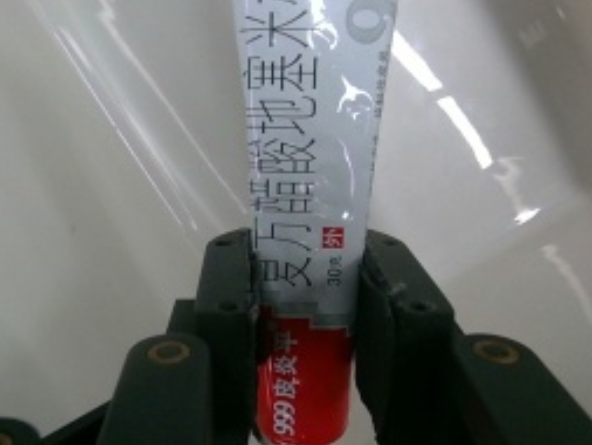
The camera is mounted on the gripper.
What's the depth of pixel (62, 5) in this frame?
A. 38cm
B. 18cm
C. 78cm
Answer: B. 18cm
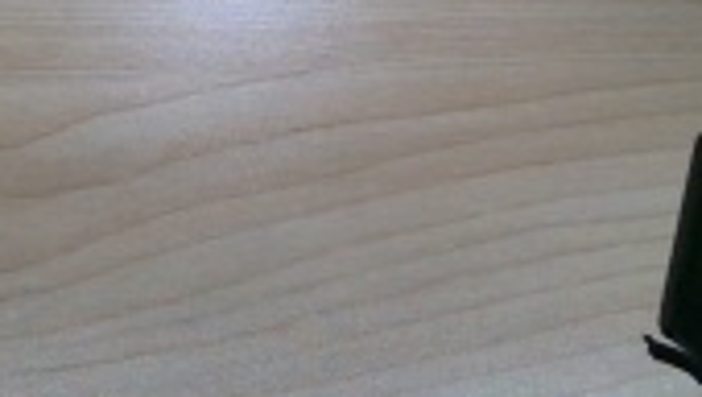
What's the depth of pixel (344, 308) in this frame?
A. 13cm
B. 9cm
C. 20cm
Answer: A. 13cm
